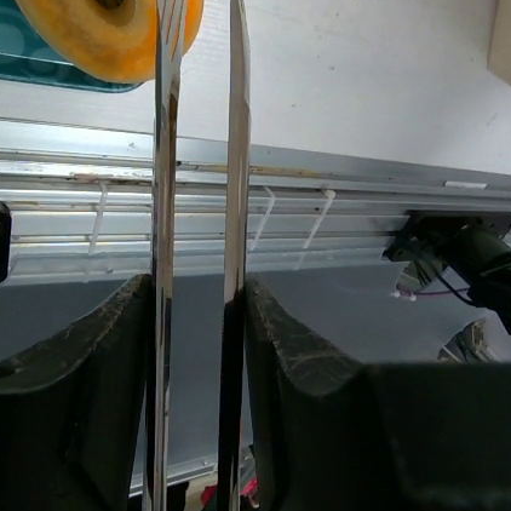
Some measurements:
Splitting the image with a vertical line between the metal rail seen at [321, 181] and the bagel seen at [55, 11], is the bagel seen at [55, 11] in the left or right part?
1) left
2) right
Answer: 1
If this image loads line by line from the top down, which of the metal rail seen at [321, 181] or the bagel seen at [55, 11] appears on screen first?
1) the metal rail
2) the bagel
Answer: 2
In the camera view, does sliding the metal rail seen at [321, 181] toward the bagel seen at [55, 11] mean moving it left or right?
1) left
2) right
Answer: 1
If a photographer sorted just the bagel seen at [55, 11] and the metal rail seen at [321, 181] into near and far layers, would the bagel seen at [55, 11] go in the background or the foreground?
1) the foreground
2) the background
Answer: 1
